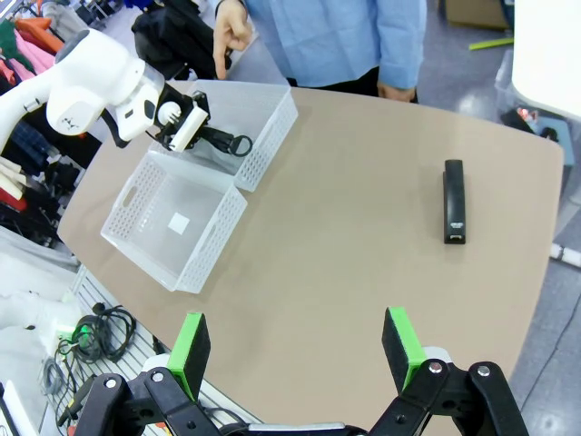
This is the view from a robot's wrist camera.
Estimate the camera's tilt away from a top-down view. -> 33 degrees
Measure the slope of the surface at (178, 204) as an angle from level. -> 1 degree
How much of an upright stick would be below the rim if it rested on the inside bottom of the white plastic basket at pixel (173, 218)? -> 3 in
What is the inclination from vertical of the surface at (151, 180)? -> 11 degrees
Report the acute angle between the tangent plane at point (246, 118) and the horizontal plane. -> 1 degree
